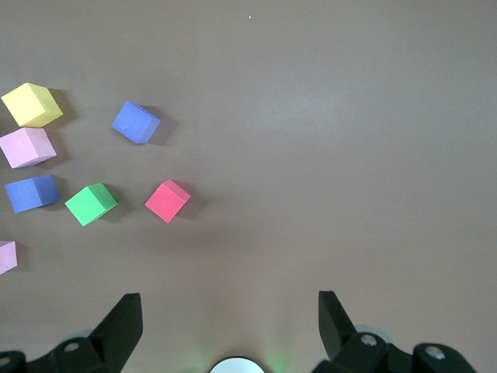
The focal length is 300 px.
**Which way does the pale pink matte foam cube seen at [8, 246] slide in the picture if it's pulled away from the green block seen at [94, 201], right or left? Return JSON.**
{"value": "left"}

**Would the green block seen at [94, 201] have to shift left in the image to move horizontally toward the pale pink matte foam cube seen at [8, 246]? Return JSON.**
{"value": "yes"}

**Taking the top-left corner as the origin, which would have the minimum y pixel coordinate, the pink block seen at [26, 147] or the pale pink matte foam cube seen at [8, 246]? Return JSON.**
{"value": "the pink block"}

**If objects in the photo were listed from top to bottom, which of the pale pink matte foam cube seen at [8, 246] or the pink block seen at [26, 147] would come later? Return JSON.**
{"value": "the pale pink matte foam cube"}

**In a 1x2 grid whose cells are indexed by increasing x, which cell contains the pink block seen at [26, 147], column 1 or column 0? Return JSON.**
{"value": "column 0"}

